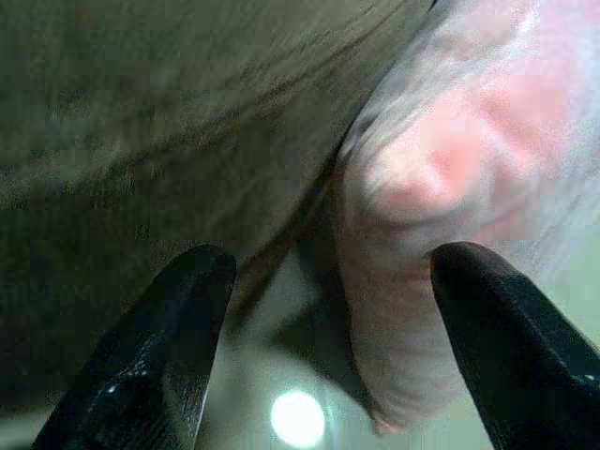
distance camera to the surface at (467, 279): 0.09 metres
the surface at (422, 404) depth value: 0.32 metres
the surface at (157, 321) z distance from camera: 0.07 metres
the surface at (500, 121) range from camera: 0.11 metres
